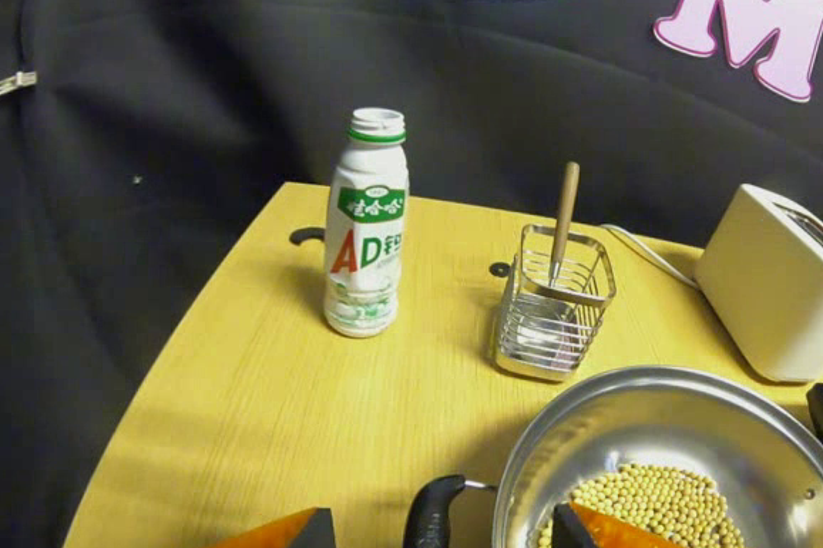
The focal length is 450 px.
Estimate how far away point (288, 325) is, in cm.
36.4
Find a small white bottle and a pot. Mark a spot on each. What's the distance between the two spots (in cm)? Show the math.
Small white bottle: at (365, 215), depth ≈ 30.0 cm
Pot: at (644, 414), depth ≈ 28.3 cm
Offset in the image plane ≈ 24.5 cm
Depth offset = 30.0 − 28.3 = 1.7 cm
Straight-line distance = √(offset in the image plane² + depth offset²) = √(24.5² + 1.7²) = 24.6 cm
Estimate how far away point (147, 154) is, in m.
0.524
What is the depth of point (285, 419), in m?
0.288
